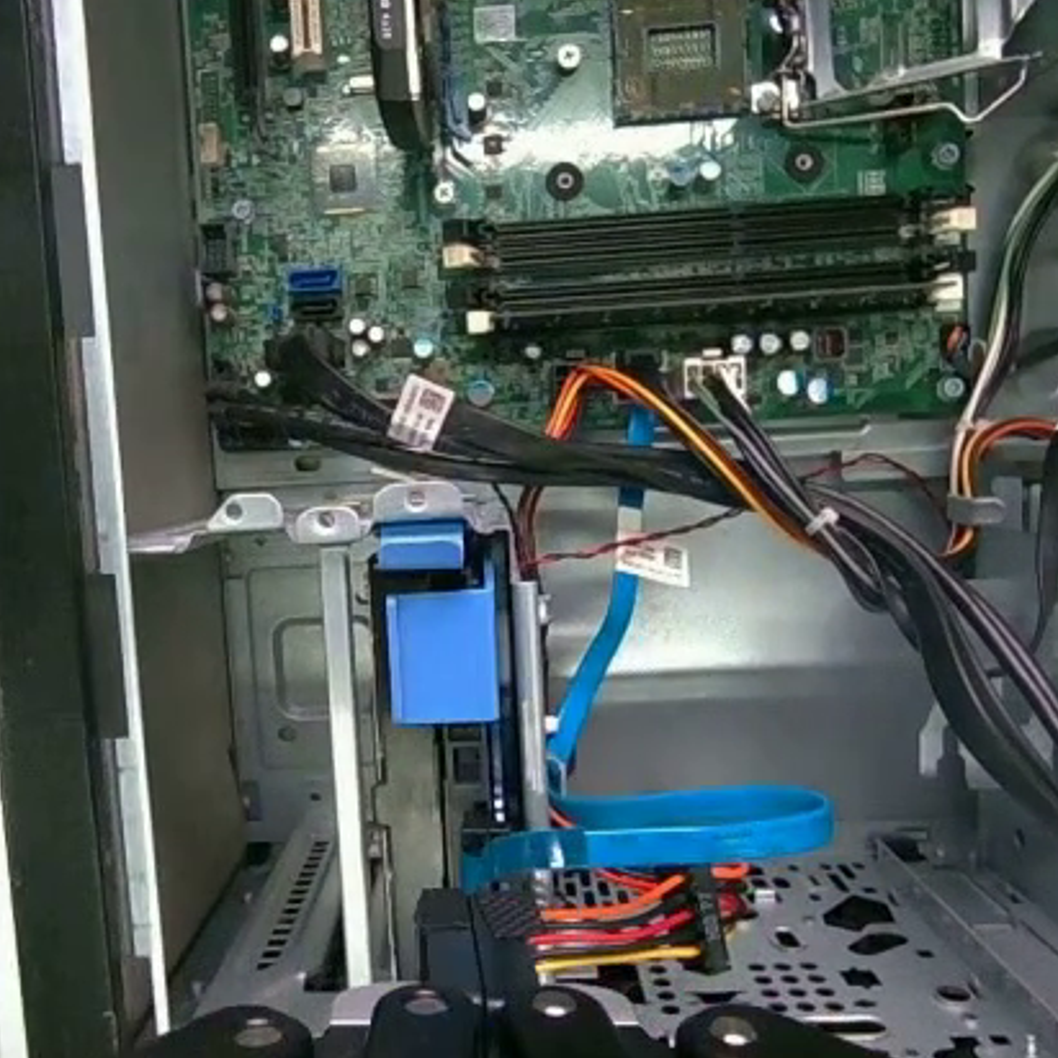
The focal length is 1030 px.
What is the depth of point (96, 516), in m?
0.195
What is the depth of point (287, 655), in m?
0.360
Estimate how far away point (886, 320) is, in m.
0.324
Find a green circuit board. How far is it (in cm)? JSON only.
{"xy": [608, 50], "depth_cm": 32.4}
